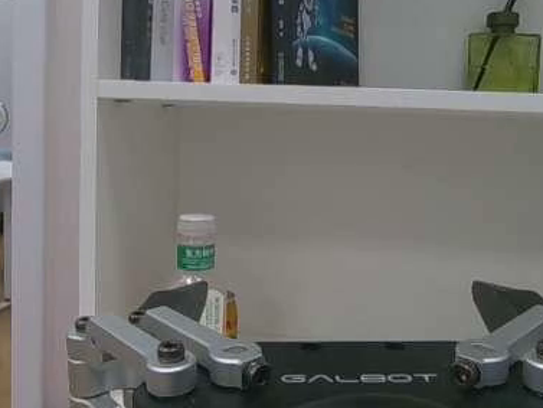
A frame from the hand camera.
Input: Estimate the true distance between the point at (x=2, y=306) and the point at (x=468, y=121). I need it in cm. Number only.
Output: 227.1
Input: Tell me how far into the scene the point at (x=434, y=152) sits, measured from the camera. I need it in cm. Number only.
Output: 76.4
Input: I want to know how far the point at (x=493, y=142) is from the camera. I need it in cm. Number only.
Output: 74.8
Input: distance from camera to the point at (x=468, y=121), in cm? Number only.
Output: 74.7
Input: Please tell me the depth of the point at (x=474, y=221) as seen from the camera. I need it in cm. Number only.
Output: 76.6
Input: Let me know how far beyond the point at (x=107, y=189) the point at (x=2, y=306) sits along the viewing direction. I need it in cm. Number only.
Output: 183.9
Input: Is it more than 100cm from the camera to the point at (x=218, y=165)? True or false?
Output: False
